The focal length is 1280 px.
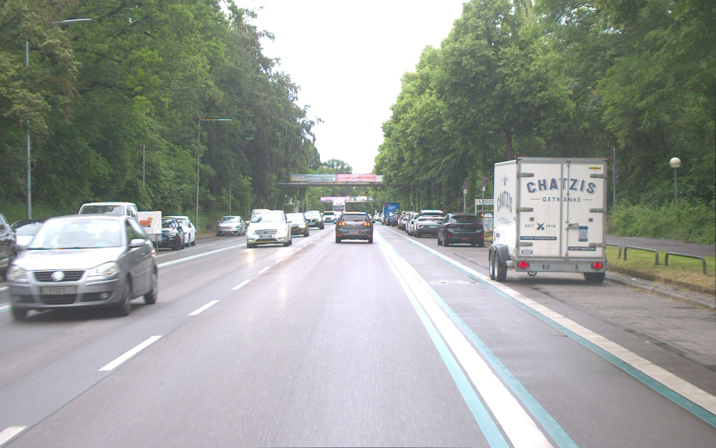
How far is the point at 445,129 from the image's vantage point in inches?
2785

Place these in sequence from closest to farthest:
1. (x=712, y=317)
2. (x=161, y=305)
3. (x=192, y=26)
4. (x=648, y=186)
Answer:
(x=712, y=317) → (x=161, y=305) → (x=192, y=26) → (x=648, y=186)

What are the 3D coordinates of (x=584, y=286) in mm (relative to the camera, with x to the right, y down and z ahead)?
(4612, 1343, 25782)

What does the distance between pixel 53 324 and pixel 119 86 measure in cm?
3677

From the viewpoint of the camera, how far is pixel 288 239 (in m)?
54.3

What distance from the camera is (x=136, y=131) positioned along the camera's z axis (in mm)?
60872

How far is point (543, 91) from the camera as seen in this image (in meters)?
55.2

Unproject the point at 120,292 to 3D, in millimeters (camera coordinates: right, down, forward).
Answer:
(-3278, 1006, 17833)

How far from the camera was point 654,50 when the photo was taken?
145 ft

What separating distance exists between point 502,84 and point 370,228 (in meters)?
8.72

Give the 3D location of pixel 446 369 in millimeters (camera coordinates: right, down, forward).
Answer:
(851, 1398, 12023)

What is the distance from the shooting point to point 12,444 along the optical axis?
8.04 metres

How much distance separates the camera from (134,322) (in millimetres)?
16604

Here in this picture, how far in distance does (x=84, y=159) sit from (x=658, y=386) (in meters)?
45.0

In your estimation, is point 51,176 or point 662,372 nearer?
point 662,372

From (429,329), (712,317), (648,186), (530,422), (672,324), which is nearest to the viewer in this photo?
(530,422)

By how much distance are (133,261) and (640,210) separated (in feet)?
130

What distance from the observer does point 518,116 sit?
56095 mm

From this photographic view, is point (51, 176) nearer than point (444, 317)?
No

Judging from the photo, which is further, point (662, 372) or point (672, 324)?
point (672, 324)

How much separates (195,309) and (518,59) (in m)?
39.0

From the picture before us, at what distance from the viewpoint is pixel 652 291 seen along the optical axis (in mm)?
24083

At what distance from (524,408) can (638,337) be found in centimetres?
601
